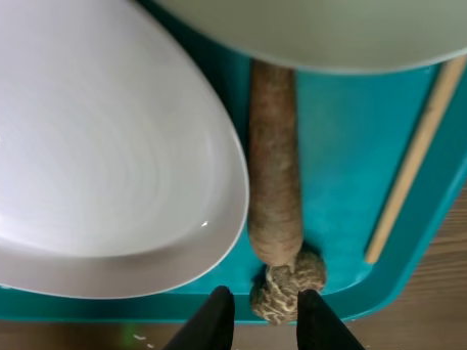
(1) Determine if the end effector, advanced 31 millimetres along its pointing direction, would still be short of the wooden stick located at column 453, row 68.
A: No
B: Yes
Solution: B
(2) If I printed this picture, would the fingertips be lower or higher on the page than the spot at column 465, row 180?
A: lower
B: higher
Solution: A
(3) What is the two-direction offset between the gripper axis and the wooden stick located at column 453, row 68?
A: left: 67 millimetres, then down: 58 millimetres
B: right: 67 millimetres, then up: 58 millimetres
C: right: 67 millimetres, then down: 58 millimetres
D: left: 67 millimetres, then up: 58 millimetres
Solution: B
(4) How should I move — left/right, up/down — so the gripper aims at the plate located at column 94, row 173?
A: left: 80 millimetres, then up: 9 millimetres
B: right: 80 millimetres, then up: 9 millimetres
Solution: A
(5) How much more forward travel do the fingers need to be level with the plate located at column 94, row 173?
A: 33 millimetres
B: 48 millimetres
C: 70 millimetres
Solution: C
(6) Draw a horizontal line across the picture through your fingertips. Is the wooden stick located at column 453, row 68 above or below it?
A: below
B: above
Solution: B
